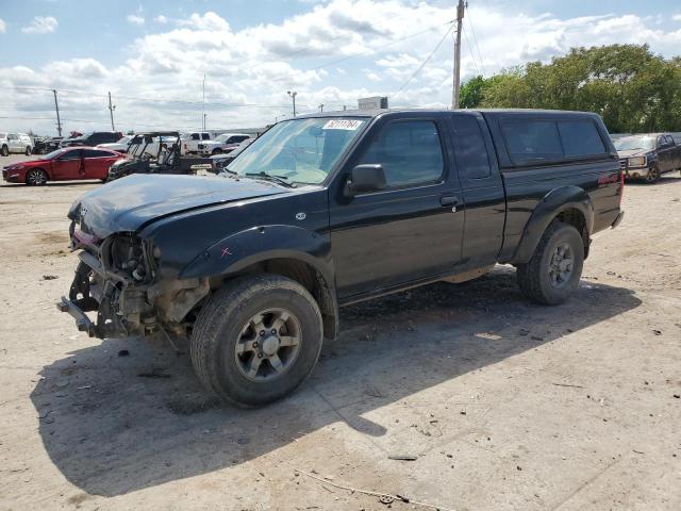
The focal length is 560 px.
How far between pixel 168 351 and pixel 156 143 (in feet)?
70.1

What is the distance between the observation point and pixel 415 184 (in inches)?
177

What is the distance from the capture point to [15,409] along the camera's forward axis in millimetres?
3771

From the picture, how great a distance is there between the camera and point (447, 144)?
4762 millimetres

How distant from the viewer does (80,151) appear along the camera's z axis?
2122cm

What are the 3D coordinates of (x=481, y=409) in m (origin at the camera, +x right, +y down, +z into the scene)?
(0.95, 1.03, 3.73)

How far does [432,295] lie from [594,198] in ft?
6.75

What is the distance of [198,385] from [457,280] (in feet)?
8.05

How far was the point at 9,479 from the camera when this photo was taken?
9.83 feet

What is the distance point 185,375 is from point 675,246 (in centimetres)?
765

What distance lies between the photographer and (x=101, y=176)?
21.6m

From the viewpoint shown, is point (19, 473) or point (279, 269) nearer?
point (19, 473)

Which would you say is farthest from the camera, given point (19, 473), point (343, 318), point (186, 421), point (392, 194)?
point (343, 318)

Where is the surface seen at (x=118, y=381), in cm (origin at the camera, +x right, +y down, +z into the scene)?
(-168, 95, 420)

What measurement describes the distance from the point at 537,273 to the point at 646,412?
7.20 feet

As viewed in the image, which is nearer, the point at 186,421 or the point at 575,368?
the point at 186,421

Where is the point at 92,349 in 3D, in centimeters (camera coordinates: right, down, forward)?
(-216, 82, 482)

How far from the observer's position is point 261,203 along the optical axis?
3.68m

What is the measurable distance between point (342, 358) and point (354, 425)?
3.70 ft

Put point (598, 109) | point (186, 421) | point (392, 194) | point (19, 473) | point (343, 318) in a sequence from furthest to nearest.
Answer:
1. point (598, 109)
2. point (343, 318)
3. point (392, 194)
4. point (186, 421)
5. point (19, 473)

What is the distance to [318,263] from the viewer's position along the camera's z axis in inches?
153

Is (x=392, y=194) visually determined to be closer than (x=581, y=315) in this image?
Yes

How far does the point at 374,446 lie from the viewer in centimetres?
328
